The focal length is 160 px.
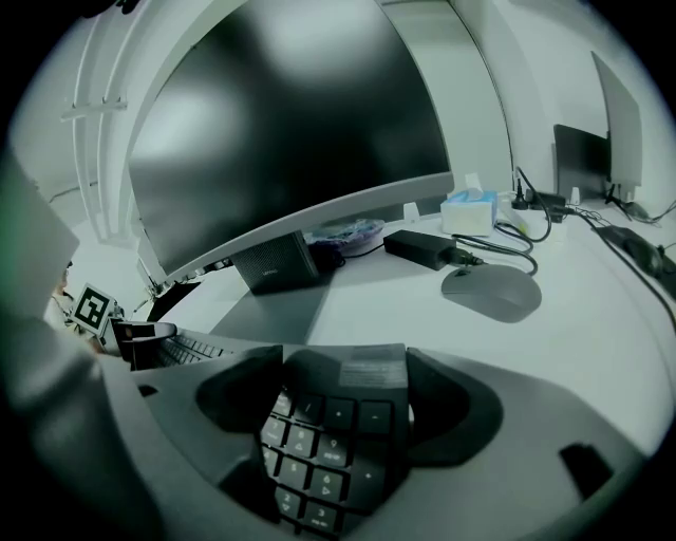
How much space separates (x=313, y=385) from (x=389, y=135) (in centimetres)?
17.8

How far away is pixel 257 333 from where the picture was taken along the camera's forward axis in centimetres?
20.0

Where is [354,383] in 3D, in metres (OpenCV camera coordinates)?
(0.008, 0.066, 0.081)

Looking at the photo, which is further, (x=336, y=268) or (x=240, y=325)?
(x=336, y=268)

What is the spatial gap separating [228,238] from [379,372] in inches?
8.13

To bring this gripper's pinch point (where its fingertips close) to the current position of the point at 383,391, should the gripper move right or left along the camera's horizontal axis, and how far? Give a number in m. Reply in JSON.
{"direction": "right", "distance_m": 0.030}

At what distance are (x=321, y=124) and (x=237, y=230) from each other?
0.140 metres

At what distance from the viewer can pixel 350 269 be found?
0.972ft

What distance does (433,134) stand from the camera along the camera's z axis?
0.087m

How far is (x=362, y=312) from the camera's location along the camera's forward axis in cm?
19.4

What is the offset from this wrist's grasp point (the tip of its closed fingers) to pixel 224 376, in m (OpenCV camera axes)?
(-0.045, -0.005, -0.053)

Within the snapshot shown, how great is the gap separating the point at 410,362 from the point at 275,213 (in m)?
0.164

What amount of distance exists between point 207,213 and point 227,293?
0.331 metres

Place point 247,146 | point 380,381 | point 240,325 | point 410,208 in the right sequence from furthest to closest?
point 410,208, point 240,325, point 247,146, point 380,381

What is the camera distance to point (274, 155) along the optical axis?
11.7 cm

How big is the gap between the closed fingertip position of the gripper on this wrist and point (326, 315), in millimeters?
102

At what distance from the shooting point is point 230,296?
375mm

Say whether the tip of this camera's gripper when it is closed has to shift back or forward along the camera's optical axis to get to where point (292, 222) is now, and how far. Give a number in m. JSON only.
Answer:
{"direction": "forward", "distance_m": 0.036}

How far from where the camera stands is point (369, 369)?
8.7 cm

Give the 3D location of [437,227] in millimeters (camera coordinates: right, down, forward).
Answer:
(230, -98, 340)

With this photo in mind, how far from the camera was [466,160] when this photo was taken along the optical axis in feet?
1.037

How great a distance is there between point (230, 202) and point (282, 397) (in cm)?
18.6

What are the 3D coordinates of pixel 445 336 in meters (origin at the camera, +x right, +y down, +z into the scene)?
(0.099, 0.064, 0.129)

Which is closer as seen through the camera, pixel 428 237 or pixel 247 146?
pixel 247 146

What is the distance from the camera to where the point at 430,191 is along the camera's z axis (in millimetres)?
107

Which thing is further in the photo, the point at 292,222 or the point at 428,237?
the point at 428,237

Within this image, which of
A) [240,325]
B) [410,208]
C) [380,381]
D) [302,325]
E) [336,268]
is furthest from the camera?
[410,208]
